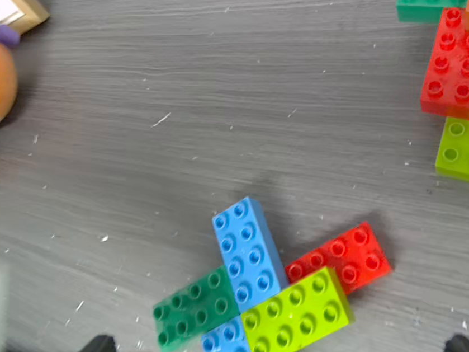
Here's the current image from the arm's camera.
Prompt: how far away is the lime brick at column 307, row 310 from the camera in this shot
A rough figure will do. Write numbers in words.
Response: two hundred twenty-five millimetres

